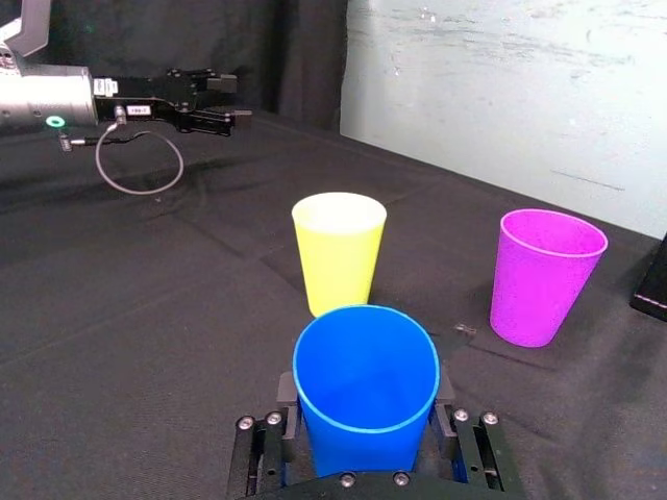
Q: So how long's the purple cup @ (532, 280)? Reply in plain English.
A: The longest visible dimension of the purple cup @ (532, 280) is 9.4cm.
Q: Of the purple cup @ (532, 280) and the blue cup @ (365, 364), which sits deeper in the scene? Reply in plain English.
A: When the purple cup @ (532, 280) and the blue cup @ (365, 364) are compared by camera distance, the farther is the purple cup.
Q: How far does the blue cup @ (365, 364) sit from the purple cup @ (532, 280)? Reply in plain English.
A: Between the purple cup @ (532, 280) and the blue cup @ (365, 364), the distance is 12.9cm.
